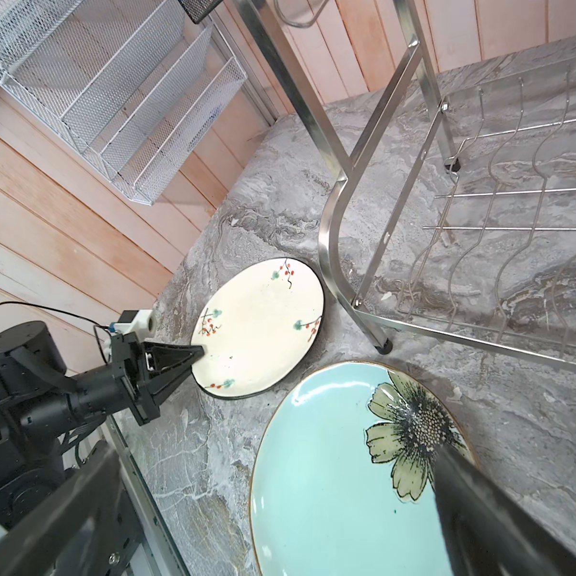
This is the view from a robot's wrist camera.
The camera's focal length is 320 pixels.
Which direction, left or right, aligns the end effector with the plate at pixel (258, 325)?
Left
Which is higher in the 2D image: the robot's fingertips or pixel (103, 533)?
The robot's fingertips
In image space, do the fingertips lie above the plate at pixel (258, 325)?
No
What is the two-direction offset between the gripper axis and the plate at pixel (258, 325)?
Left by 3.3 cm, down by 15.9 cm
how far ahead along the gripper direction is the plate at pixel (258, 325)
31.4 cm
